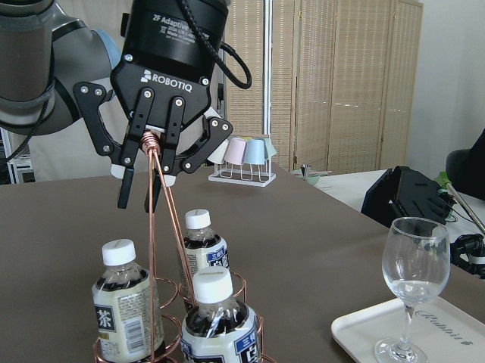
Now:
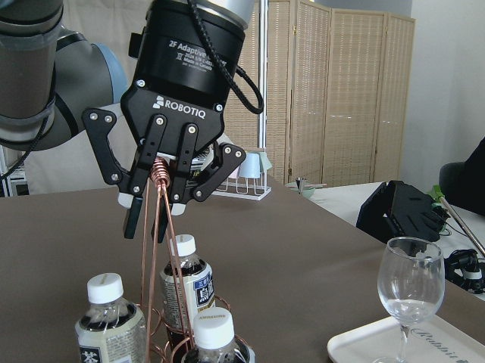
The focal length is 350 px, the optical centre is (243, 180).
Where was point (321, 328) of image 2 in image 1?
[325, 310]
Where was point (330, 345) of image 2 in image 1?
[334, 326]
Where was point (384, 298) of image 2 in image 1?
[389, 278]
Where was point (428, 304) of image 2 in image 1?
[433, 284]
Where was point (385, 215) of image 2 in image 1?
[390, 201]
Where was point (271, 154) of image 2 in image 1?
[276, 142]
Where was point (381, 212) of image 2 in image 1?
[387, 198]
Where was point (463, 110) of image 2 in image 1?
[471, 97]
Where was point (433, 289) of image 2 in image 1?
[437, 269]
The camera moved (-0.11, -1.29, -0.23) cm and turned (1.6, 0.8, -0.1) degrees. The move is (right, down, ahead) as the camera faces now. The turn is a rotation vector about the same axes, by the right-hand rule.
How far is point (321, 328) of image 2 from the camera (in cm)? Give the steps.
In image 1: (325, 310)
Lens distortion: small
Without the rotation = (325, 310) rotated by (-1.6, -0.8, 0.1) degrees = (320, 321)
Shift in y = 321 - 328 = -7 px, too small to triangulate
Depth by eye ≈ 59.0 cm
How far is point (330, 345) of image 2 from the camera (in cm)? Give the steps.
In image 1: (334, 326)
Lens distortion: small
Without the rotation = (334, 326) rotated by (-1.6, -0.8, 0.1) degrees = (330, 337)
Shift in y = 337 - 345 = -8 px, too small to triangulate
Depth by eye ≈ 53.6 cm
